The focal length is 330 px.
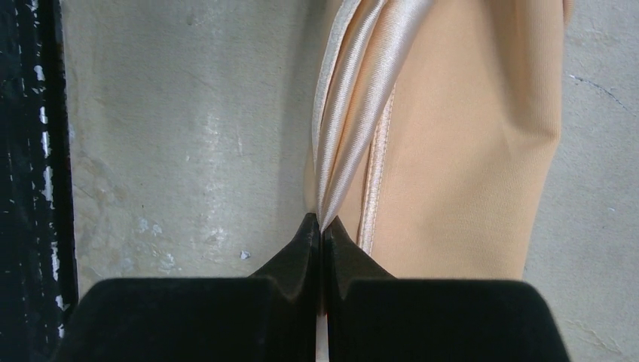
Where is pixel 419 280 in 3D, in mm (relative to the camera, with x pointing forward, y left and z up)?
(34, -10, -10)

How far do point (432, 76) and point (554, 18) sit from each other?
0.059m

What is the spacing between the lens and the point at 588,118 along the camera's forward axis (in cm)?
16.6

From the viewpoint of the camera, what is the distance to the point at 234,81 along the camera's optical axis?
0.164 m

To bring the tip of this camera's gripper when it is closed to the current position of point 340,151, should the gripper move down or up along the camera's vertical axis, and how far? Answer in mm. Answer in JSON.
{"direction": "up", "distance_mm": 29}

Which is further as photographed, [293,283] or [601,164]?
[601,164]

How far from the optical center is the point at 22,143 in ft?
0.553

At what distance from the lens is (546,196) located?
17.5 centimetres

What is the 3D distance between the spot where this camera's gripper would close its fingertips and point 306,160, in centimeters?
3.7

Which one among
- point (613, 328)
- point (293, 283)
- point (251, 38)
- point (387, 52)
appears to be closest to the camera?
point (293, 283)

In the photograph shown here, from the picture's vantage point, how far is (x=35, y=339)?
192 millimetres

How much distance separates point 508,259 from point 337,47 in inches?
5.63

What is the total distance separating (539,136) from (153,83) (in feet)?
0.644

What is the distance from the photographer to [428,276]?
7.11 inches

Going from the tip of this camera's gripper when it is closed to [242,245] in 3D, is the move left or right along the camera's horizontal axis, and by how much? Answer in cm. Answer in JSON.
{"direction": "left", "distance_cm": 4.5}

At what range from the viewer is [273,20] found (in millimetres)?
158

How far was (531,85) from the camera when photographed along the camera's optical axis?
15.7cm

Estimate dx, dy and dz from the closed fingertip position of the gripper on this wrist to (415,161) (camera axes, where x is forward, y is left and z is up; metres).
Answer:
(0.018, -0.048, 0.028)

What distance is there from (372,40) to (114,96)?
0.435 ft

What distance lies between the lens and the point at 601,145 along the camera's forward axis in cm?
16.9

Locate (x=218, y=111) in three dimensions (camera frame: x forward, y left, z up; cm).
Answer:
(16.7, 5.5, 3.9)

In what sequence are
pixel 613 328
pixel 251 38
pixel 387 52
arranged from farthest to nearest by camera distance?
1. pixel 613 328
2. pixel 251 38
3. pixel 387 52

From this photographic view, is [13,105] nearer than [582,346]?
Yes

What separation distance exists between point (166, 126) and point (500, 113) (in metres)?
0.171

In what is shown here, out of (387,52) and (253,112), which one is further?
(253,112)

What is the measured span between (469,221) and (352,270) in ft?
0.378

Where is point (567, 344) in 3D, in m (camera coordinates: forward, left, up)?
(0.193, -0.145, -0.094)
